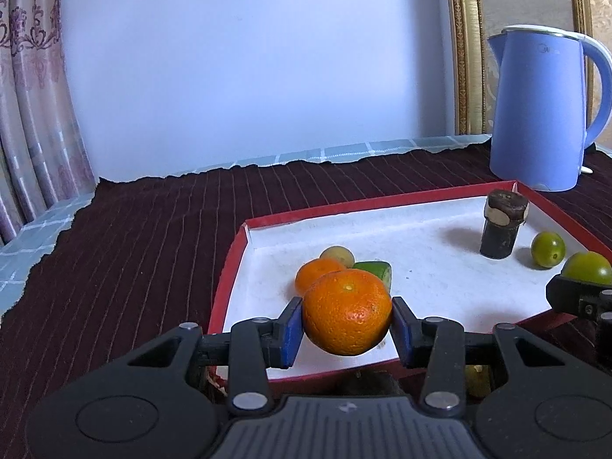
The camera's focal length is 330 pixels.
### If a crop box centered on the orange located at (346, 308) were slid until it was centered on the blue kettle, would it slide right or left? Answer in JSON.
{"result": "right"}

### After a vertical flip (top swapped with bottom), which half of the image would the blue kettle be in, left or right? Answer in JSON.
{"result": "right"}

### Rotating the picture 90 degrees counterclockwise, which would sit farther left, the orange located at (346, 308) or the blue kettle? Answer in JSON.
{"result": "the blue kettle"}

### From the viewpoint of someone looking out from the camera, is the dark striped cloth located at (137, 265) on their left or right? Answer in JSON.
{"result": "left"}

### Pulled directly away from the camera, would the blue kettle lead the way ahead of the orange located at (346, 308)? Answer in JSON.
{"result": "yes"}

